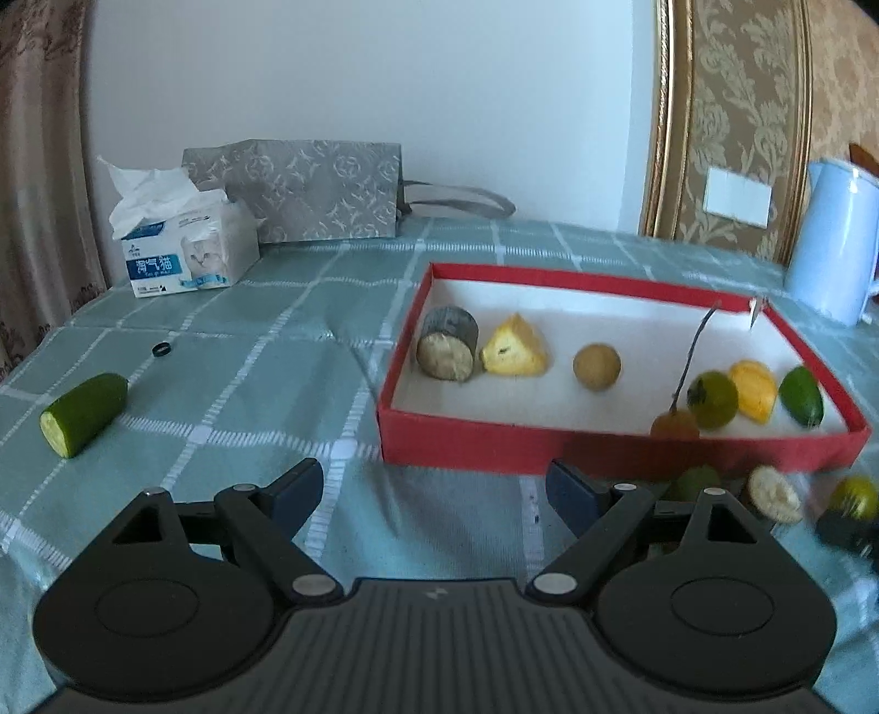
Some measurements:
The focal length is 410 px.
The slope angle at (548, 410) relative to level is 1 deg.
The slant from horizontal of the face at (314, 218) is 61 deg.
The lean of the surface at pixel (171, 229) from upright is 29 deg.
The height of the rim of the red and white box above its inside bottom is 3 cm.
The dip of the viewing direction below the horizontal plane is 33 deg.
